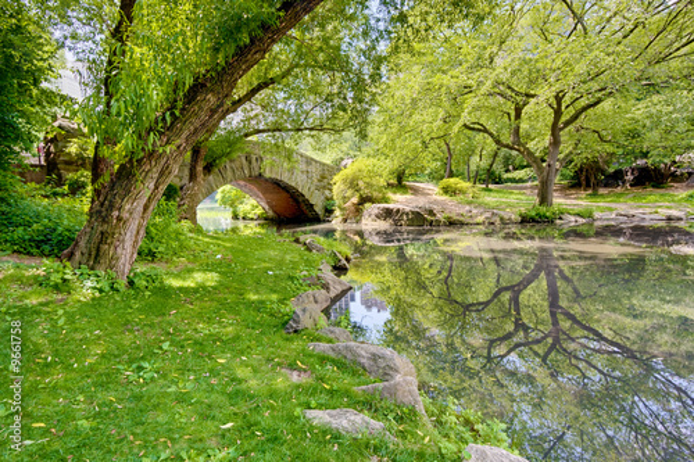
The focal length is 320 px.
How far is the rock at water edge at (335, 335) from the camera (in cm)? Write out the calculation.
Edge pixels: (319, 329), (353, 340)
Physical size ≈ 39.4 cm
Size in the image = √((353 - 319)² + (340 - 329)²) = 36 px
Distance from the camera = focal length × physical size / size in the image = 320 × 39.4 / 36 = 350.2 cm
